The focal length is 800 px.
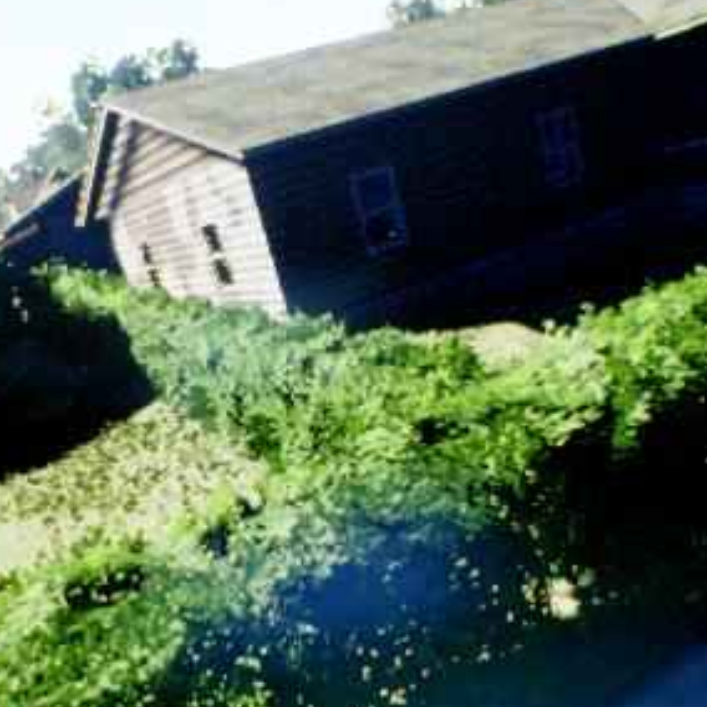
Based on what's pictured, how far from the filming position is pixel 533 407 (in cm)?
544

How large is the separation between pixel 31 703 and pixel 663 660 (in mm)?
4031

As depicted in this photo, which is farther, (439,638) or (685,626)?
(685,626)

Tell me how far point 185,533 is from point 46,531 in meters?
6.91

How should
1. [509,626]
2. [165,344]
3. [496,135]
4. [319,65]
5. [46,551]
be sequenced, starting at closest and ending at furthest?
[509,626], [46,551], [165,344], [496,135], [319,65]

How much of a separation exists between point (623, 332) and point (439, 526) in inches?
110

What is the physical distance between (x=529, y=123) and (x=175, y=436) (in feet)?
35.2

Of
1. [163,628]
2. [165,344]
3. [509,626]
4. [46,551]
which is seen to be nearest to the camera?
[163,628]

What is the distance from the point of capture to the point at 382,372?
8613 mm

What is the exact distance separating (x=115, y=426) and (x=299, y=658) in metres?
10.5

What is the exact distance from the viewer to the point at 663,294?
6.68 metres

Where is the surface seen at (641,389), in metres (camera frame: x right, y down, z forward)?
(1.84, 0.27, 5.35)

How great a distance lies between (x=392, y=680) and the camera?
434cm

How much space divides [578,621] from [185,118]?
1342 cm

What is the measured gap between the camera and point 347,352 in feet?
32.3

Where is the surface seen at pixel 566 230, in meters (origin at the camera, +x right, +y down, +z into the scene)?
(4.73, -2.66, 19.03)

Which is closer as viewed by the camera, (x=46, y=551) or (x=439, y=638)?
(x=439, y=638)

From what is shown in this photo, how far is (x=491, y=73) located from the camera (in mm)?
16601

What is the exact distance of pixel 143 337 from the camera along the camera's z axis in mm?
14426

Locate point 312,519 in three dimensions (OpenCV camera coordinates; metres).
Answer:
(-0.25, 0.97, 4.51)

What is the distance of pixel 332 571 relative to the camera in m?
4.24

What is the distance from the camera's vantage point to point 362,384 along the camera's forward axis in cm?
831

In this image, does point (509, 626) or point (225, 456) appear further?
point (225, 456)
